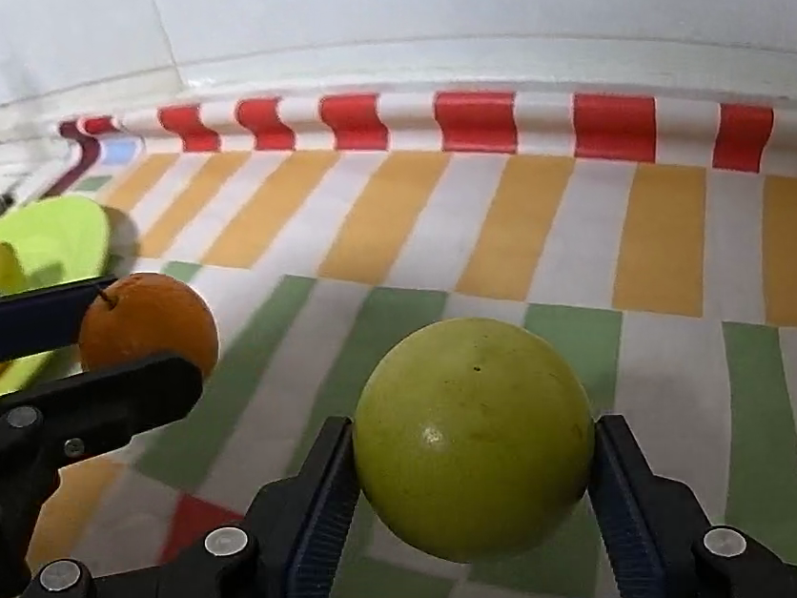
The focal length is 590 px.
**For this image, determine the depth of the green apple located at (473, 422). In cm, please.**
Approximately 9.4 centimeters.

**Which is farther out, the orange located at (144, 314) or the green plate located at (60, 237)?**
the green plate

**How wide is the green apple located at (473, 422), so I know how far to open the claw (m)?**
0.044 meters, roughly.

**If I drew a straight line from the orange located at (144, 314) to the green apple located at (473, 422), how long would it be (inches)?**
Roughly 3.6 inches in a straight line.

